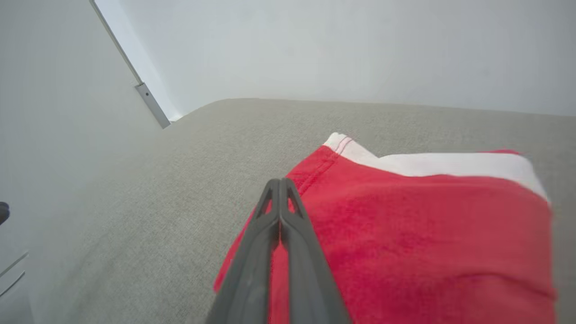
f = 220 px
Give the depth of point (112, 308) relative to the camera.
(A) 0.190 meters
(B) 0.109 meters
(A)
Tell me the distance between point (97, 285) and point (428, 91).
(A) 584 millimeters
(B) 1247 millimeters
(A)
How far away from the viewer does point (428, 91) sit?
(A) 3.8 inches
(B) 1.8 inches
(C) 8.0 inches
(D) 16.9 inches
(D)
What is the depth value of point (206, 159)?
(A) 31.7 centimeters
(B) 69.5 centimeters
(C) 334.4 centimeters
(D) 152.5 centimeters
(A)
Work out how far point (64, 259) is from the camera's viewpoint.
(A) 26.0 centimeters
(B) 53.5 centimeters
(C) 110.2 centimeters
(A)
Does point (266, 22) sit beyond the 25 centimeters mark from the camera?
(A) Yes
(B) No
(A)
